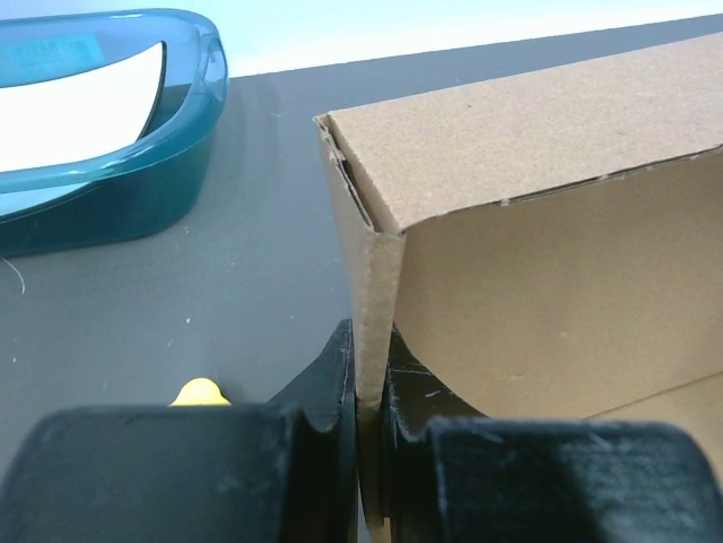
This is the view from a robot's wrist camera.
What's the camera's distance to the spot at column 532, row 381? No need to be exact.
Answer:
7 inches
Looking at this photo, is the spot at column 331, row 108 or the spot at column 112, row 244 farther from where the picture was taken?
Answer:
the spot at column 331, row 108
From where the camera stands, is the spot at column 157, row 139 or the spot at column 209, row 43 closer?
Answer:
the spot at column 157, row 139
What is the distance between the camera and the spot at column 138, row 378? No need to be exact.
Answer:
10 inches
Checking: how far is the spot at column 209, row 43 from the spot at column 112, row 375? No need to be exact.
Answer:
11 inches
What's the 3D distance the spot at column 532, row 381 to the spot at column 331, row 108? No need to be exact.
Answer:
14 inches
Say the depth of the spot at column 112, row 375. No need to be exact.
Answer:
10 inches
